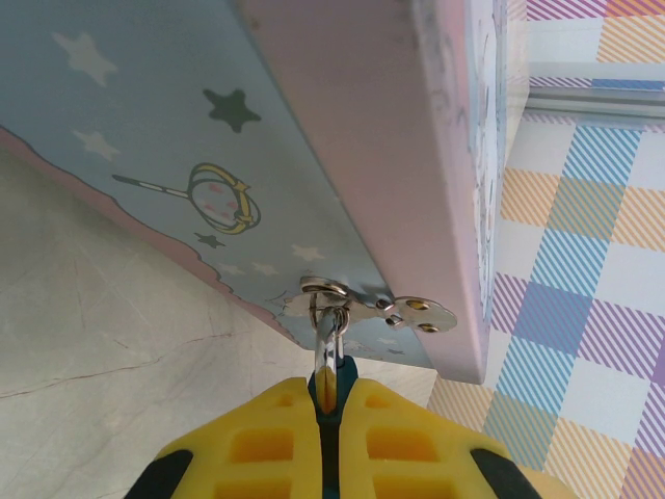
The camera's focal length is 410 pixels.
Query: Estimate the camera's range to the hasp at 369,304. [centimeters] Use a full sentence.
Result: The camera is separated from the hasp at 369,304 by 9.6 cm.
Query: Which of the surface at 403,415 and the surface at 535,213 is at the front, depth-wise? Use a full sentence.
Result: Of the surface at 403,415 and the surface at 535,213, the lower depth value goes to the surface at 403,415.
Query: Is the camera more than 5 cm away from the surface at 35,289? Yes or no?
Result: yes
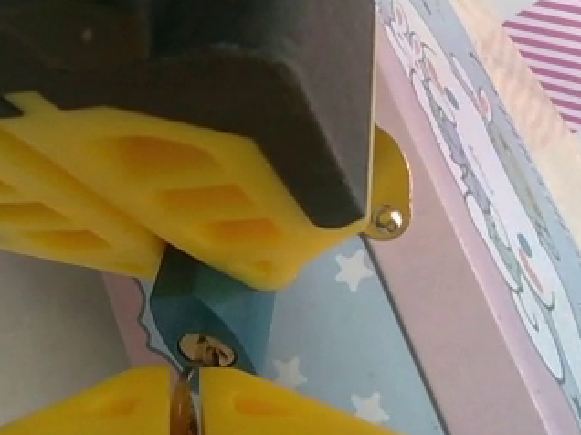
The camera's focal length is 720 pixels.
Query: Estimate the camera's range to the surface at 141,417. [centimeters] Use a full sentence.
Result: The camera is separated from the surface at 141,417 by 7.8 cm.
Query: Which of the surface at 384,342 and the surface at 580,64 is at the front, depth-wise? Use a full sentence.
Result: Of the surface at 384,342 and the surface at 580,64, the lower depth value goes to the surface at 384,342.
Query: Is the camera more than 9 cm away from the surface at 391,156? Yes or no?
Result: yes
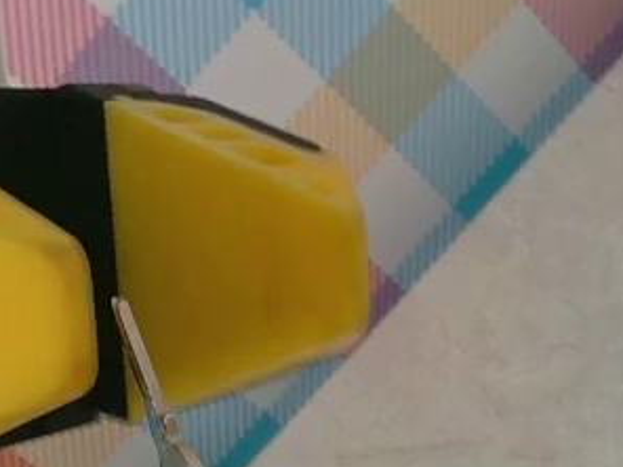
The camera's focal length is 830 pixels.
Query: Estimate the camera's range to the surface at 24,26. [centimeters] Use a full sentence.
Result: The camera is separated from the surface at 24,26 by 64.9 cm.
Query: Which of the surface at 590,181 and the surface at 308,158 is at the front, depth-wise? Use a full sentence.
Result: Of the surface at 590,181 and the surface at 308,158, the lower depth value goes to the surface at 308,158.
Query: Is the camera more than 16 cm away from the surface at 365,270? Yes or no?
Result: no
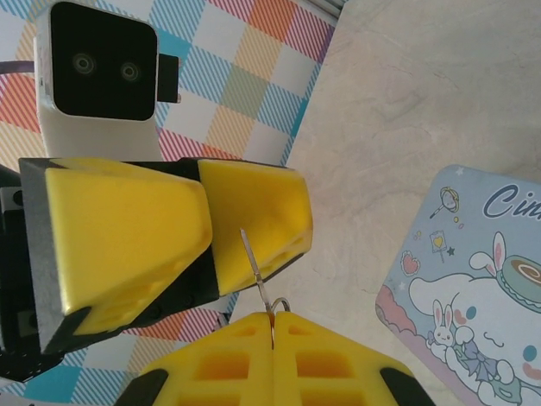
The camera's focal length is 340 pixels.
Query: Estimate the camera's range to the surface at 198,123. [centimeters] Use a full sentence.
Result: The camera is separated from the surface at 198,123 by 69.7 cm.
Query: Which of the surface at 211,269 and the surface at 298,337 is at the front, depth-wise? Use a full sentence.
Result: Of the surface at 211,269 and the surface at 298,337, the lower depth value goes to the surface at 298,337.
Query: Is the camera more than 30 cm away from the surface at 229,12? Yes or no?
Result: yes
